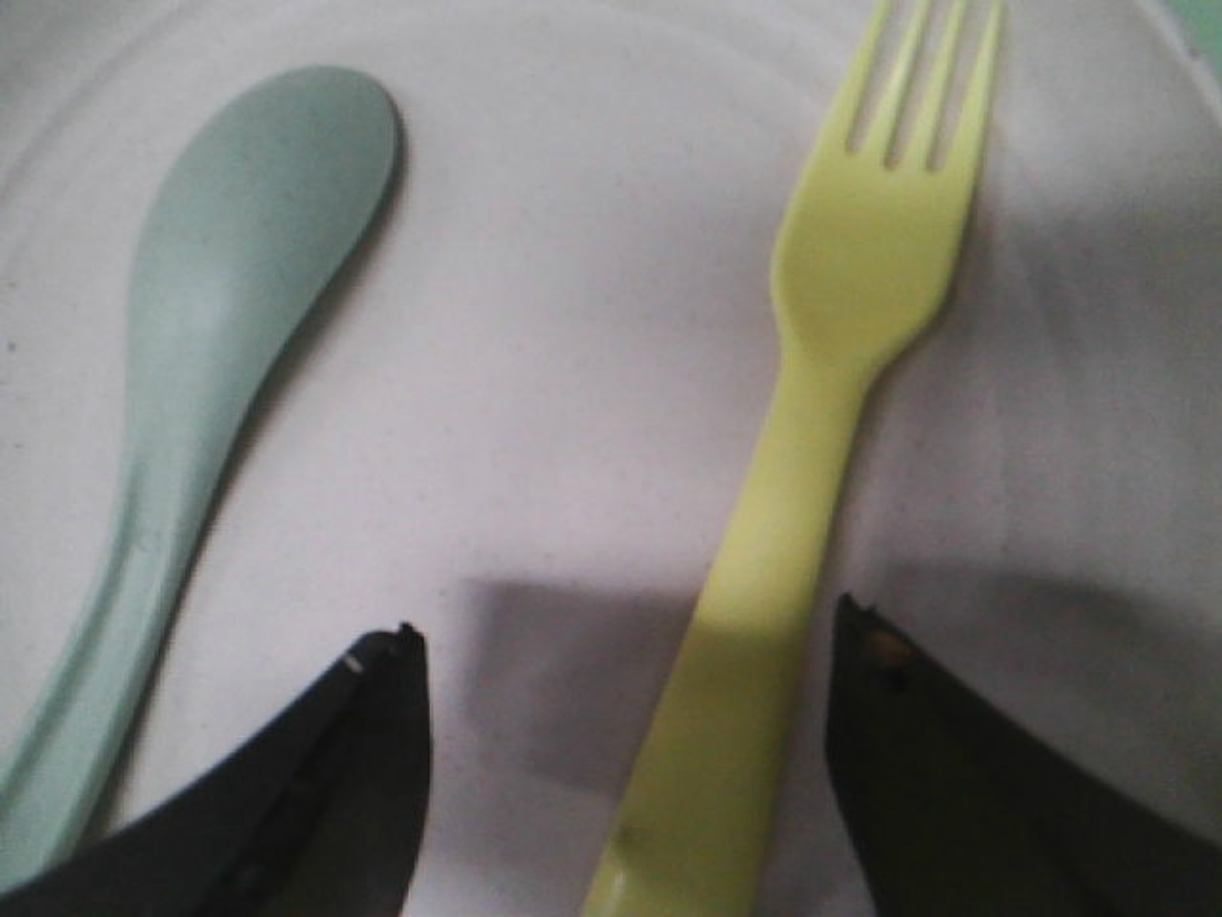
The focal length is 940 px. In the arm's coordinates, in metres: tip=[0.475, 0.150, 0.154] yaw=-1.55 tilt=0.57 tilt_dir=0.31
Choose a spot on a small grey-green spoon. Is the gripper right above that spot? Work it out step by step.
Small grey-green spoon: pixel (270, 199)
Going straight down, the gripper lands at: (653, 682)
Offset right in the image ≈ -0.054 m
Offset up in the image ≈ 0.074 m
Image right, in the arm's axes = (cos(yaw), sin(yaw)) = (cos(-1.55), sin(-1.55)) = (0.021, -1.000)
Image up, in the arm's axes = (-sin(yaw), cos(yaw)) = (1.000, 0.021)
Move = offset right × image right + offset up × image up = -0.054 × (0.021, -1.000) + 0.074 × (1.000, 0.021) = (0.073, 0.056) m
Goal = tip + move = (0.475, 0.150) + (0.073, 0.056) = (0.548, 0.206) m
Length of the move = √(0.073² + 0.056²) = 0.092 m
Lined up (within 0.02 m)? 0.092 ≥ 0.02, so no
